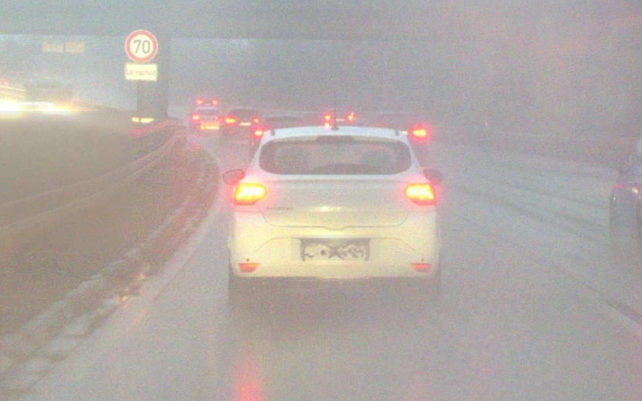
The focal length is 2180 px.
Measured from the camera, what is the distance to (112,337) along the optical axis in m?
50.3

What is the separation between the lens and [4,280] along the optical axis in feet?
61.7

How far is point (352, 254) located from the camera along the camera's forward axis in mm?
16286

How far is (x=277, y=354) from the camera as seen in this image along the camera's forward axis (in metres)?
16.4

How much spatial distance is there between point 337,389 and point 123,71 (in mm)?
34551

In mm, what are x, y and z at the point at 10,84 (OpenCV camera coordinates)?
(-7098, -2633, 50061)

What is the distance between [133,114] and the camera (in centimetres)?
5044

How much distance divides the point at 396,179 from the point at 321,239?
2.36 feet

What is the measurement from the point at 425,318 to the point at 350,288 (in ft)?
1.99

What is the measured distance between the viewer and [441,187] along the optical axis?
53.8ft

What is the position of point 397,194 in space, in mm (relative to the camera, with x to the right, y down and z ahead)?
(571, -43, 16327)

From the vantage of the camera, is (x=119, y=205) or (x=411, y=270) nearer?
(x=411, y=270)

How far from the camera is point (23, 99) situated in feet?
164

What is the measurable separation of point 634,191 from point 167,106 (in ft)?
91.6

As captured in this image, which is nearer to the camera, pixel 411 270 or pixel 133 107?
pixel 411 270

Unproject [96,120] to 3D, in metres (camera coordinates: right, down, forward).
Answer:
(-5.16, -1.84, 50.29)

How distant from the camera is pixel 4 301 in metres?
16.9

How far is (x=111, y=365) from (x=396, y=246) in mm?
34628

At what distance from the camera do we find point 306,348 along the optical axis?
1637 cm

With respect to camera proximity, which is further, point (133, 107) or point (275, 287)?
point (133, 107)

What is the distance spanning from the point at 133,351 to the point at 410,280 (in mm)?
34510
